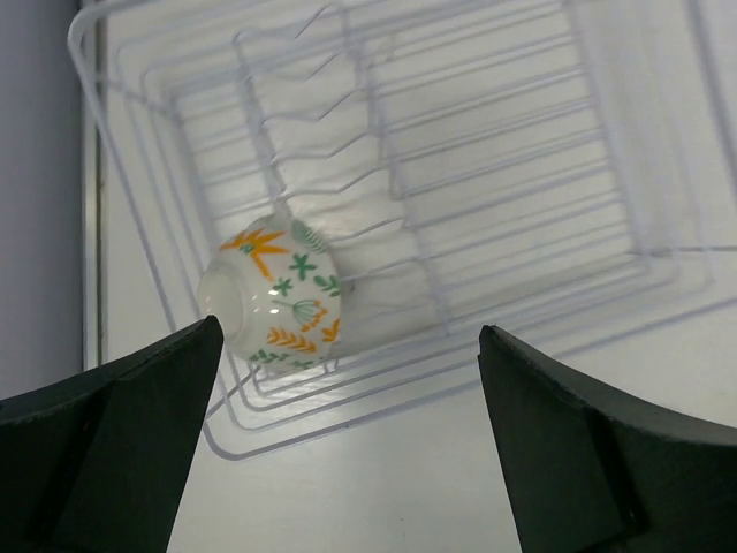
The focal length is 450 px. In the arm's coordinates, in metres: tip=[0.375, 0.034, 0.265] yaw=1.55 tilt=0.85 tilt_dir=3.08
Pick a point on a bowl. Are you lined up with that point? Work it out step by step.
Bowl: at (272, 290)
Where the gripper would land if lowered vertically: (348, 289)
Gap right in the picture: about -0.049 m
Gap up in the picture: about 0.005 m
Picture right, in the arm's axes = (cos(yaw), sin(yaw)) = (cos(1.55), sin(1.55)) = (0.021, 1.000)
Picture up, in the arm's axes = (-sin(yaw), cos(yaw)) = (-1.000, 0.021)
Move = gap right * picture right + gap up * picture up = -0.049 * (0.021, 1.000) + 0.005 * (-1.000, 0.021) = (-0.006, -0.049) m
Goal = tip + move = (0.375, 0.034) + (-0.006, -0.049) = (0.369, -0.015) m
Length of the move = sqrt((-0.006)^2 + (-0.049)^2) = 0.049 m
Lined up (within 0.02 m)? 0.049 >= 0.02, so no
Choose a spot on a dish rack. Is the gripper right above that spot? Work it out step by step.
Dish rack: at (495, 160)
Where the gripper would land if lowered vertically: (348, 289)
Gap right in the picture: about 0.133 m
Gap up in the picture: about 0.118 m
Picture right, in the arm's axes = (cos(yaw), sin(yaw)) = (cos(1.55), sin(1.55)) = (0.021, 1.000)
Picture up, in the arm's axes = (-sin(yaw), cos(yaw)) = (-1.000, 0.021)
Move = gap right * picture right + gap up * picture up = 0.133 * (0.021, 1.000) + 0.118 * (-1.000, 0.021) = (-0.115, 0.135) m
Goal = tip + move = (0.375, 0.034) + (-0.115, 0.135) = (0.260, 0.169) m
Length of the move = sqrt((-0.115)^2 + 0.135^2) = 0.177 m
Lined up (within 0.02 m)? 0.177 >= 0.02, so no
